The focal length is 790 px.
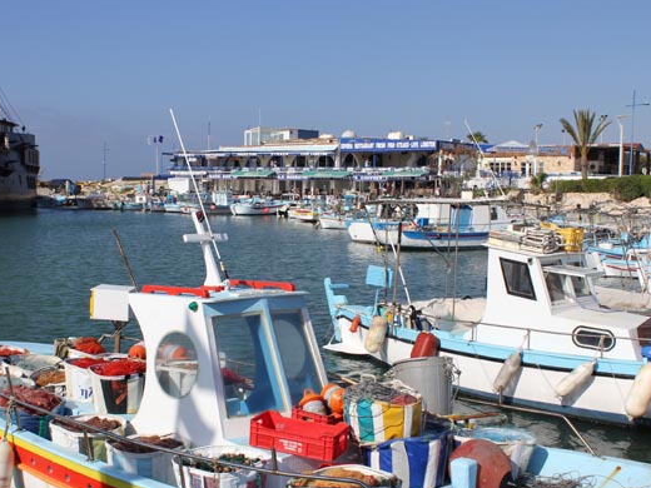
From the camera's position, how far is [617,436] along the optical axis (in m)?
14.7

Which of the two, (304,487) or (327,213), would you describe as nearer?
(304,487)

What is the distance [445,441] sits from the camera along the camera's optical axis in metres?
8.70

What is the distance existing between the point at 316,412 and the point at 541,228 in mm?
11482

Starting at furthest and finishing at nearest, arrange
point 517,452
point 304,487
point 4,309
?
point 4,309, point 517,452, point 304,487

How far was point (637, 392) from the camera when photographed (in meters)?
14.3

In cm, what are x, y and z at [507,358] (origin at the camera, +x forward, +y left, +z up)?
(1604, -371, -234)

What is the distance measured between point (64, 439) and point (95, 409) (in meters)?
0.92

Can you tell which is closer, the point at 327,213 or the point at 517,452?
the point at 517,452

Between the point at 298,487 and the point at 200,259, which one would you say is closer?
the point at 298,487

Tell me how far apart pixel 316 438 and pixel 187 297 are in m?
2.23

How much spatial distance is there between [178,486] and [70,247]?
47170 millimetres

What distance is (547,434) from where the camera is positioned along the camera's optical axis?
15001 mm

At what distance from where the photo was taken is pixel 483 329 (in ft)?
56.2

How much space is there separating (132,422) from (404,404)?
3.49 metres

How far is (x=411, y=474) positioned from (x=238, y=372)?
2260 millimetres

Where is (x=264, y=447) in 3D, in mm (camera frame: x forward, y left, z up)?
(8429, 653, -2191)

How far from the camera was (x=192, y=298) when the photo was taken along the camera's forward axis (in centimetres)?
901

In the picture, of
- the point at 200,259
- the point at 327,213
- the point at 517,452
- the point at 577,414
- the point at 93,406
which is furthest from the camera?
the point at 327,213

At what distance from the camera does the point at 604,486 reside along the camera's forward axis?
8637mm

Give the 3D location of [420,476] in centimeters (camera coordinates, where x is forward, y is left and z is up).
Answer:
(846, -102, -251)

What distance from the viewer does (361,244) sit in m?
57.8

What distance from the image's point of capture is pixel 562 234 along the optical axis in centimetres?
1729
